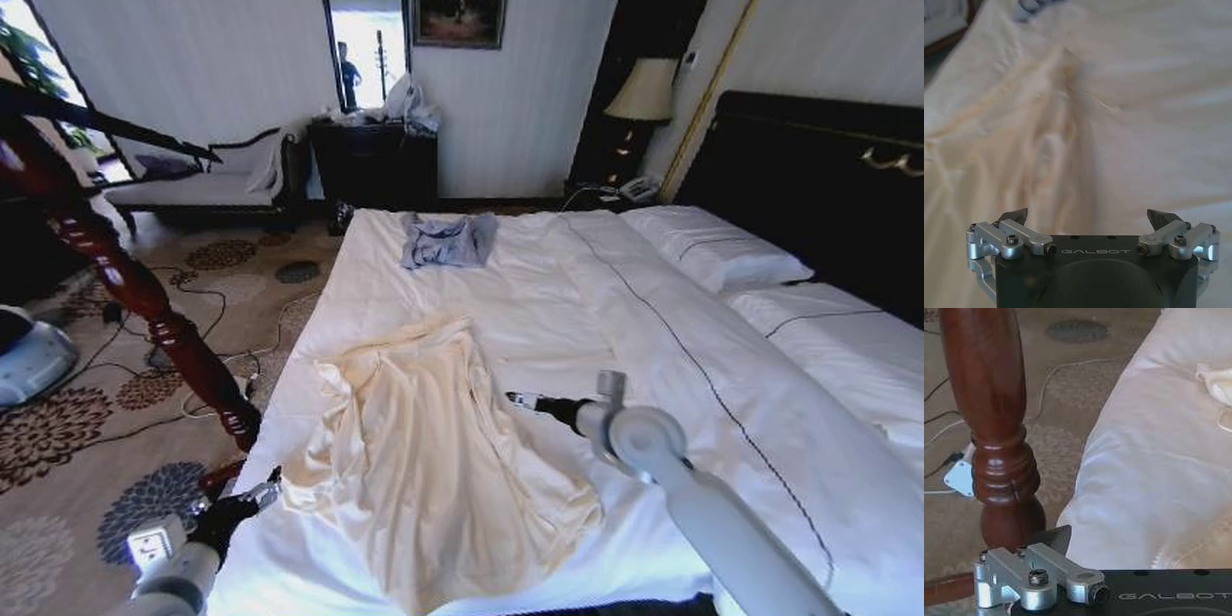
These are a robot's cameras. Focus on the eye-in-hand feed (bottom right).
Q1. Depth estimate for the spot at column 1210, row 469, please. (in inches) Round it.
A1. ~16 in

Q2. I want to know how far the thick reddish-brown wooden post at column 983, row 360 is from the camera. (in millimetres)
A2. ~517 mm

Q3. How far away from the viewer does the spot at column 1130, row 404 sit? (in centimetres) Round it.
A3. ~51 cm

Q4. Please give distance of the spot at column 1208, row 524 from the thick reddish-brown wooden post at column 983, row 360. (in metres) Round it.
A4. ~0.33 m

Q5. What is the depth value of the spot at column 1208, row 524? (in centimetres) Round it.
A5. ~35 cm

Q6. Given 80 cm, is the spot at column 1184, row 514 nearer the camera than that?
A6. Yes

